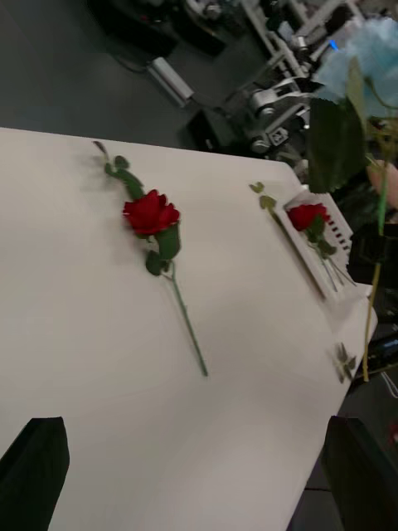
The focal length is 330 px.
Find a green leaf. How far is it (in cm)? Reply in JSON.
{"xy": [169, 242], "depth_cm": 53.5}
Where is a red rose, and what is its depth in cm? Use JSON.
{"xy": [152, 212], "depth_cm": 51.4}
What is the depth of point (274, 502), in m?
0.503
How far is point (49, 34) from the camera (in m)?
1.929
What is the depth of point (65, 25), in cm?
206.7
